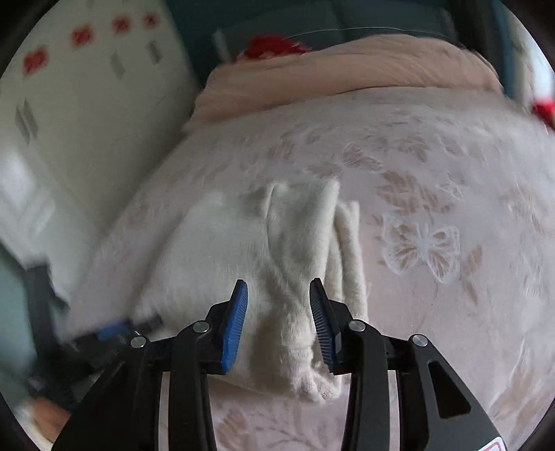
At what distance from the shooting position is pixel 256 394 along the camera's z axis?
0.576 ft

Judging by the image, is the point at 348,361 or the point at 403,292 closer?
the point at 348,361

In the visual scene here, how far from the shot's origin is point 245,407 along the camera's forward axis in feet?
0.548

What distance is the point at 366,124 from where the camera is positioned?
482mm

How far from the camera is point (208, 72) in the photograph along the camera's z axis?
1.502 m

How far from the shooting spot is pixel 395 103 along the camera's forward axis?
0.545 m

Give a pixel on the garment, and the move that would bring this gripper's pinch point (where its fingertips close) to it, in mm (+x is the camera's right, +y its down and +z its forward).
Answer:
[278, 250], offset (-2, -21, 79)

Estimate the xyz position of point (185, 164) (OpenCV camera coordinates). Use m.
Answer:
(-0.316, -0.233, 0.646)

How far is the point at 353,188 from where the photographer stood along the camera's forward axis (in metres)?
0.333

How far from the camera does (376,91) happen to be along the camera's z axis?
66.0cm

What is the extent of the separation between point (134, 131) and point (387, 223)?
1.552m

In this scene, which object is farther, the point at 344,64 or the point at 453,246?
the point at 344,64

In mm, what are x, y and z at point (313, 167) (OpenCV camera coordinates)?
(69, -132, 408)

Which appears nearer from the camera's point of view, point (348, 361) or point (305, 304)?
point (348, 361)

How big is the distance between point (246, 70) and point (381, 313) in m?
1.219

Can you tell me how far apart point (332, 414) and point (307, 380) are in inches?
2.77

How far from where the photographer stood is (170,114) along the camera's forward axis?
54.35 inches

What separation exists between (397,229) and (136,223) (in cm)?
60.0
